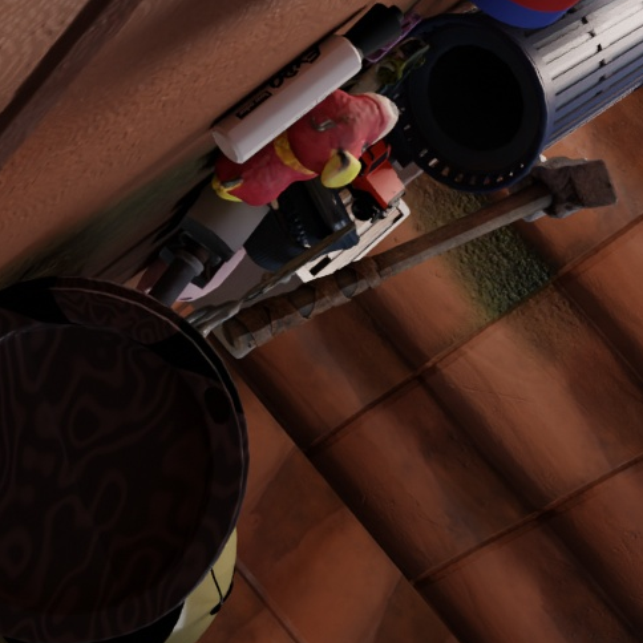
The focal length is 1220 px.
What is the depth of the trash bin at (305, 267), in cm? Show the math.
Edges: (189, 315), (410, 212)
Actual span parallel to the image plane ≈ 23.6 cm
Span in pixels = √((410 - 189)² + (315 - 212)²) = 244 px
Depth = focal length · actual span / span in pixels = 1220 · 23.6 / 244 = 118.0 cm
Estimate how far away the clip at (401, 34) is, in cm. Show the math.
Edges: (417, 12), (370, 62)
Actual span parallel to the image plane ≈ 4.6 cm
Span in pixels = √((417 - 370)² + (62 - 12)²) = 69 px
Depth = focal length · actual span / span in pixels = 1220 · 4.6 / 69 = 81.3 cm
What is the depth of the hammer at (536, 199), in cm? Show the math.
Edges: (212, 334), (607, 171)
Actual span parallel to the image plane ≈ 32.5 cm
Span in pixels = √((607 - 212)² + (334 - 171)²) = 427 px
Depth = focal length · actual span / span in pixels = 1220 · 32.5 / 427 = 92.9 cm
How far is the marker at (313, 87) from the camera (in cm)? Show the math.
Edges: (218, 150), (399, 8)
Actual span parallel to the image plane ≈ 12.4 cm
Span in pixels = √((399 - 218)² + (150 - 8)²) = 230 px
Depth = focal length · actual span / span in pixels = 1220 · 12.4 / 230 = 65.8 cm
